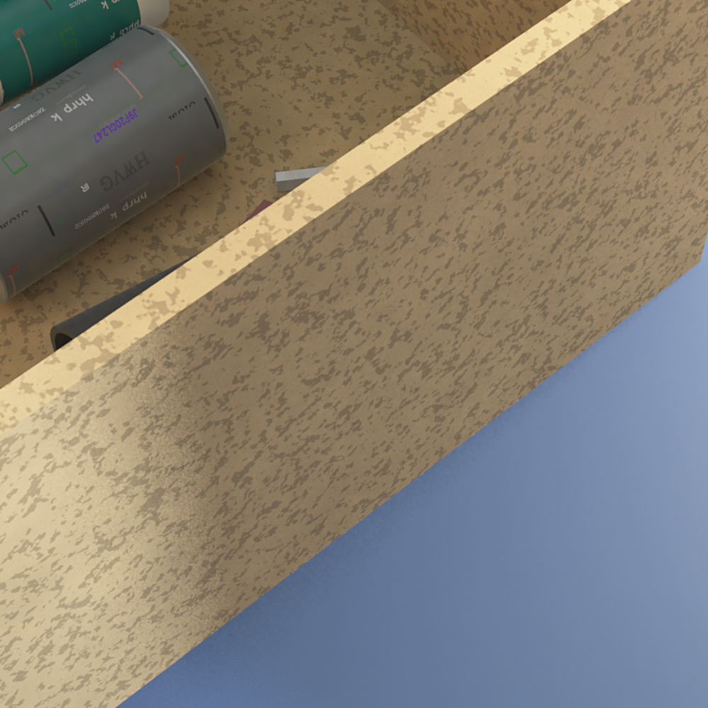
Input: Is the spot at (448, 19) nearer than 400 mm to the camera or not? True or false?
Output: False
Input: the depth at the spot at (106, 265)?
Output: 820 mm
Input: Compare the depth of the spot at (562, 309) and the spot at (22, 471). Which is farther?
Output: The spot at (562, 309)
Input: How far away from the viewer does the spot at (236, 186) sit?
Output: 840 mm
Input: What distance is the spot at (667, 614) from the camera at?
Output: 737 mm
Input: Estimate the distance that separates the spot at (236, 186) and the spot at (562, 309).
Output: 169 mm
